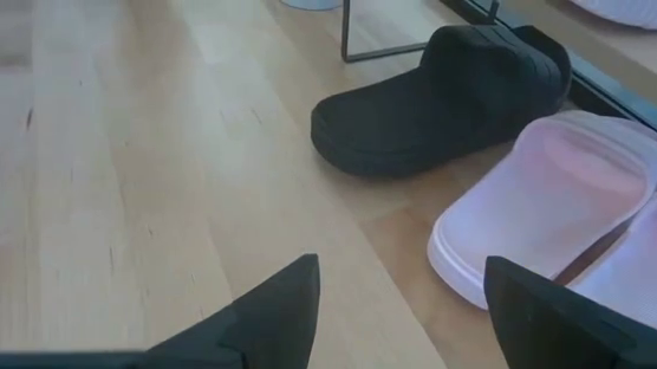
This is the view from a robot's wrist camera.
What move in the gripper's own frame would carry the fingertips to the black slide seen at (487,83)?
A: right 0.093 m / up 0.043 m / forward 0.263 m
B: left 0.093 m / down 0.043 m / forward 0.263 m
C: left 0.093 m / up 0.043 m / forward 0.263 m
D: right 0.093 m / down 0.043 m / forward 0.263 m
A
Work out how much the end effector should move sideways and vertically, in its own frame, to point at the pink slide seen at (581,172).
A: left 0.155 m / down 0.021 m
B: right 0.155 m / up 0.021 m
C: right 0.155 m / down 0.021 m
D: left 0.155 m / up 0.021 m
C
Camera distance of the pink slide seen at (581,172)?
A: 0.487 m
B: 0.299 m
B
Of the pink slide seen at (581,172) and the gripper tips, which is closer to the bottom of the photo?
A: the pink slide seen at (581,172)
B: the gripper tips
B
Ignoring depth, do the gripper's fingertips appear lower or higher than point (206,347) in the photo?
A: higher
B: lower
A
